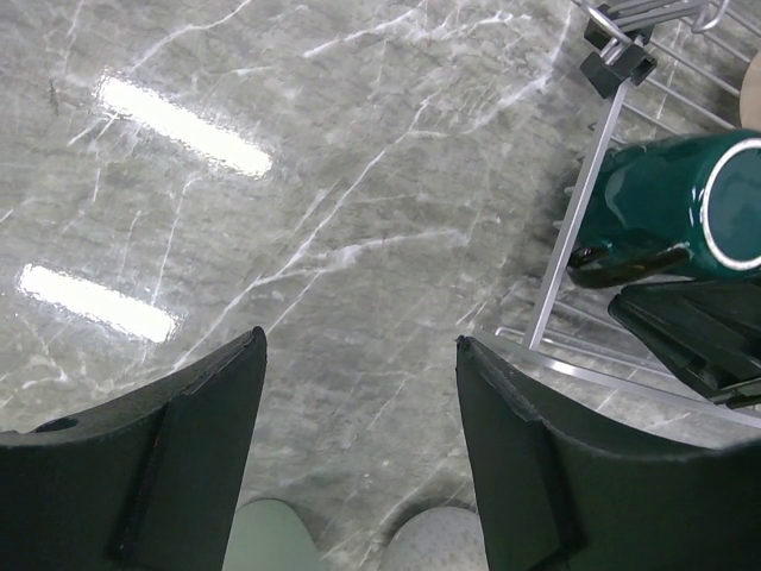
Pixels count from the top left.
If the camera pans right, will the teal mug drift toward the middle of the frame?
Yes.
Suppose I mirror this picture across its horizontal axis. Would the rack located at column 568, row 336 then appear on the left or right?
Right.
Should the camera swing right or left to carry the teal mug away from the centre of the view?
Left.
